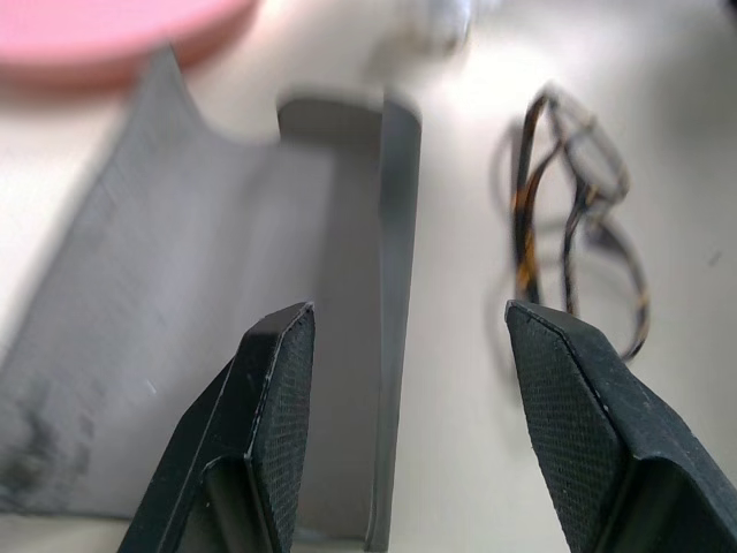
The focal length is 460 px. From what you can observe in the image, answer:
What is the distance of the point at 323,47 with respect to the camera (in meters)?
0.251

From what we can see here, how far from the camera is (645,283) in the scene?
0.182 m

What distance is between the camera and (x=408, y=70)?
0.243 metres

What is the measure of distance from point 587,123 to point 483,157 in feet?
0.195

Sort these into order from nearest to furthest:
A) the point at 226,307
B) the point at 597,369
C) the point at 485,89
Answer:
1. the point at 597,369
2. the point at 226,307
3. the point at 485,89

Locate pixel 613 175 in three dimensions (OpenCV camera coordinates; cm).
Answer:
(11.1, -4.7, 20.9)

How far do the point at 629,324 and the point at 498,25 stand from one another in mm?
189

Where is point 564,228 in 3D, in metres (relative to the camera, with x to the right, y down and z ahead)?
(0.082, -0.021, 0.194)

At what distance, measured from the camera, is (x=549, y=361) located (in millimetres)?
80

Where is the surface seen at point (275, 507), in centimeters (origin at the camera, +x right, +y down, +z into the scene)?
(-1.4, 3.4, 6.6)

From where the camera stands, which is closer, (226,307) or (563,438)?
(563,438)

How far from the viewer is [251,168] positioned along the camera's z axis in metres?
0.204

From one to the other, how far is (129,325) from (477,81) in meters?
0.203

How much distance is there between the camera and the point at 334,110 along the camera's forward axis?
0.183m

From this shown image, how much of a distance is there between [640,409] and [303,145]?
0.179m

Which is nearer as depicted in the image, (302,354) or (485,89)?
(302,354)

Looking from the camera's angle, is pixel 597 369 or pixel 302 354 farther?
pixel 302 354

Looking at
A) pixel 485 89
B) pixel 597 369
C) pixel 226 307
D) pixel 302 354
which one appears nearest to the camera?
pixel 597 369

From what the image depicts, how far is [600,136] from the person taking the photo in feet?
0.722

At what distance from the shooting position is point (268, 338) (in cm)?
7.7

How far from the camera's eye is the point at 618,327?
173 millimetres

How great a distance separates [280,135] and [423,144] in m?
0.067
